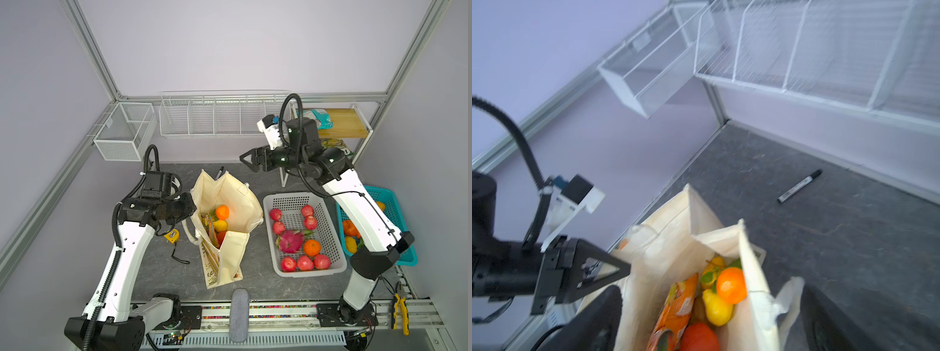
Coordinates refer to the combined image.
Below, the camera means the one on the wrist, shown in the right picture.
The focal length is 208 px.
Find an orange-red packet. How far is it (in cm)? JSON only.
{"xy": [676, 316], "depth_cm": 36.3}
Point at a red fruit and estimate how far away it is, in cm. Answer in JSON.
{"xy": [698, 348], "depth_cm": 36.0}
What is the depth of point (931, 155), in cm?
40.4
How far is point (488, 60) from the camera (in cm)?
40.6
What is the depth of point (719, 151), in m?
0.749
